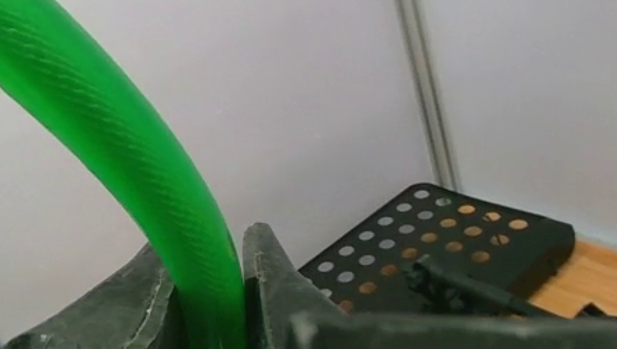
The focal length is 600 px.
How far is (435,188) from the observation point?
1.00 m

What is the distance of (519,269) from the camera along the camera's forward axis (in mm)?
798

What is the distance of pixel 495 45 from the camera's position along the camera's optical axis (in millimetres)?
879

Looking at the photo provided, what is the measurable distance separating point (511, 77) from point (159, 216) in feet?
2.85

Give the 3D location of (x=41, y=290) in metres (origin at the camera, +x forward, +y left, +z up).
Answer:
(0.745, 0.343, -0.150)

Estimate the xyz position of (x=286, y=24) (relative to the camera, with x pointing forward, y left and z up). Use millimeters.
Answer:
(865, 33, 217)

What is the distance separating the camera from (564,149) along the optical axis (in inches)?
34.23

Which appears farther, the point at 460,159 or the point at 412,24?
the point at 460,159

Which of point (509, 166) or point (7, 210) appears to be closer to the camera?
point (7, 210)

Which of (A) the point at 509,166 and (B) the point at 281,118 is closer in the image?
(B) the point at 281,118

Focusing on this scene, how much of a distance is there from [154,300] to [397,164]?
961 millimetres

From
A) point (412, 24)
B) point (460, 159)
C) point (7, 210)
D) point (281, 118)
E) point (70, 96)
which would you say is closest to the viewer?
point (70, 96)

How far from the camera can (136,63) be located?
2.477 ft

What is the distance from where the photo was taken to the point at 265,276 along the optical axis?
10.0cm

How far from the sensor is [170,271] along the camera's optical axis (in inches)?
3.79

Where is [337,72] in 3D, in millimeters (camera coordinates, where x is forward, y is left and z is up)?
(930, -42, 158)

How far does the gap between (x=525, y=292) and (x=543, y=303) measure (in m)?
0.02

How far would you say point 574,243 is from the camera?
84.7cm

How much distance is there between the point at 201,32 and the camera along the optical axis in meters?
0.79

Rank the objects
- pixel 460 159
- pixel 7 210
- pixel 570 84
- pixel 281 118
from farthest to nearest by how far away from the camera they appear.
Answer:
pixel 460 159 → pixel 281 118 → pixel 570 84 → pixel 7 210

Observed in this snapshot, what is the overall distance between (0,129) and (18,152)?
0.04 meters

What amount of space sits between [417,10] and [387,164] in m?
0.25

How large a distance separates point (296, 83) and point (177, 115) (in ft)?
0.63
